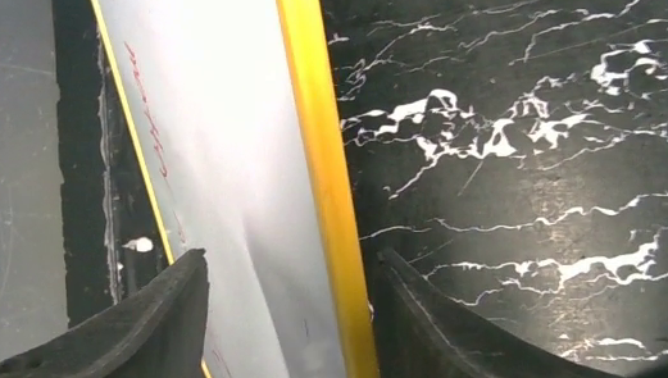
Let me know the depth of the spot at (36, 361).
7.3 cm.
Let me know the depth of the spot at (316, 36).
8.6 cm.
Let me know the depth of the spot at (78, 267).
49.8 cm.
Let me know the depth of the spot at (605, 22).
39.9 cm.
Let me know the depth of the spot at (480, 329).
9.2 cm.
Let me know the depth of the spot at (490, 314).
40.5 cm.
